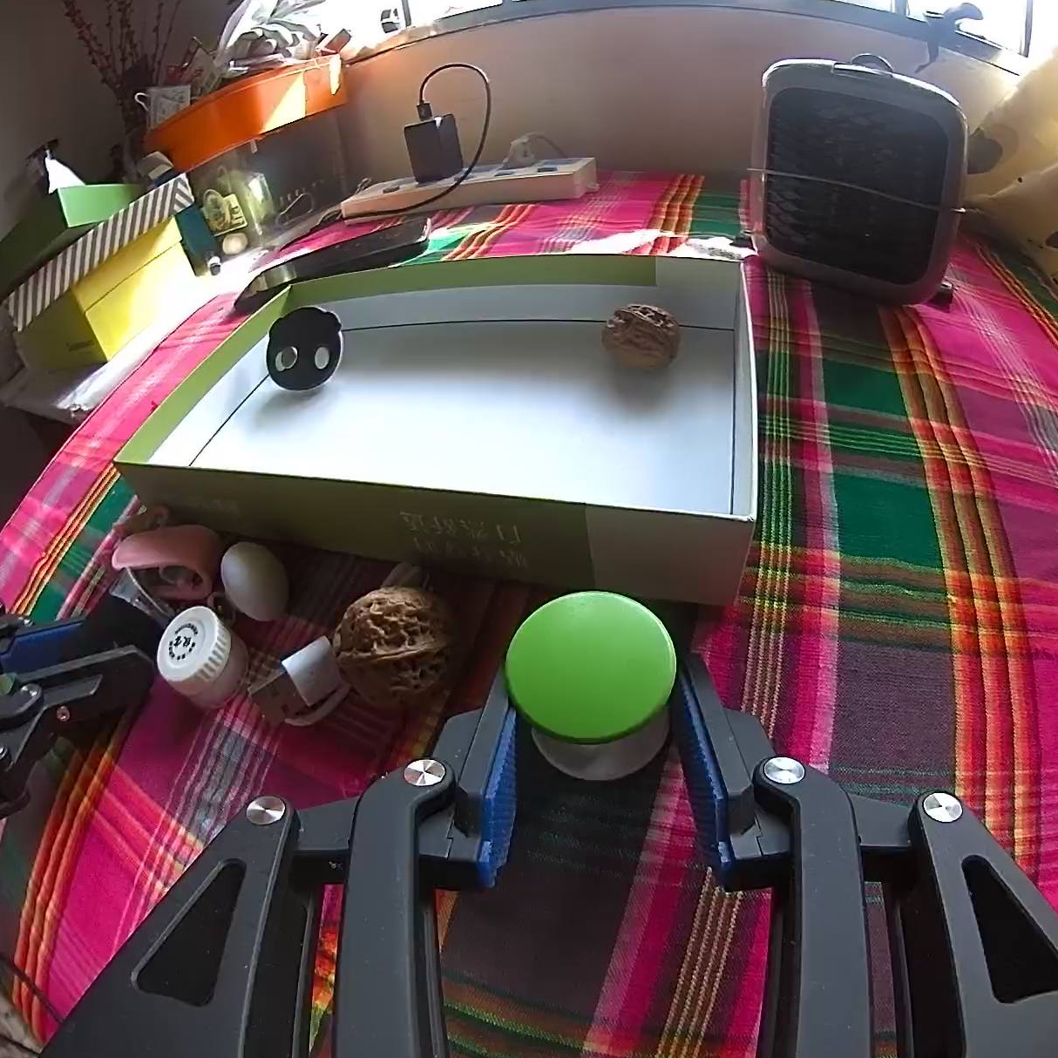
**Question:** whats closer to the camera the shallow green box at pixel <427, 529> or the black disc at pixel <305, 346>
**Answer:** the shallow green box

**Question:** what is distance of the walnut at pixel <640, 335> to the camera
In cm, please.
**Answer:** 19.4 cm

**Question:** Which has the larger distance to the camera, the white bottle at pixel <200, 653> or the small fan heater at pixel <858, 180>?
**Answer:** the small fan heater

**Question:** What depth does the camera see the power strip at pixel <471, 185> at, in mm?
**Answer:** 402 mm

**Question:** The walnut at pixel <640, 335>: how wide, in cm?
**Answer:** 3.0 cm

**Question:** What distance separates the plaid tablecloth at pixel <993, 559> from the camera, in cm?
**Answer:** 14.2 cm

